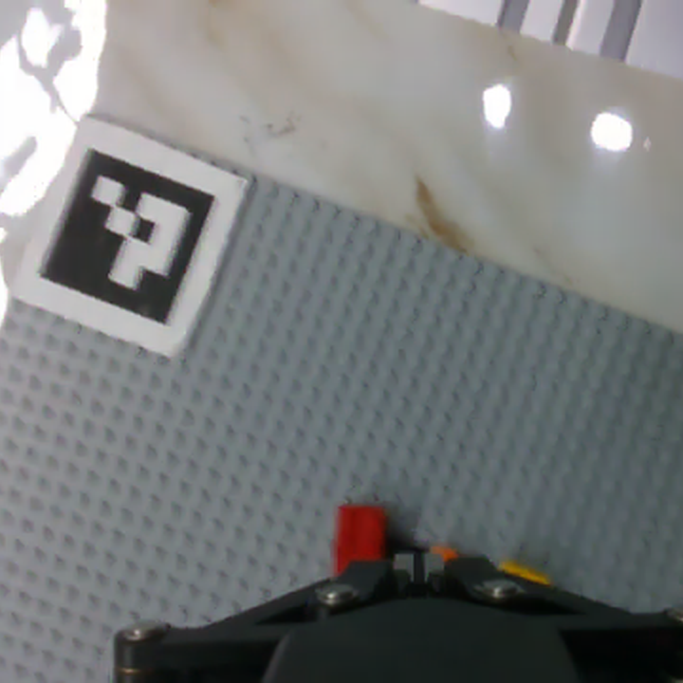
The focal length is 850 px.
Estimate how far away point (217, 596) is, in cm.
30.0
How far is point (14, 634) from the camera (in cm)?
30.2
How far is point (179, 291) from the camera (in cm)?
31.0
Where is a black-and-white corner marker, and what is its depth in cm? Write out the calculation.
Position in the image: (139, 209)
Opposite edges: (94, 327), (165, 147)
Apparent span = √((165 - 94)² + (327 - 147)²) = 193 px
Actual span ≈ 7.1 cm
Depth = focal length × actual span / apparent span = 850 × 7.1 / 193 = 31.3 cm
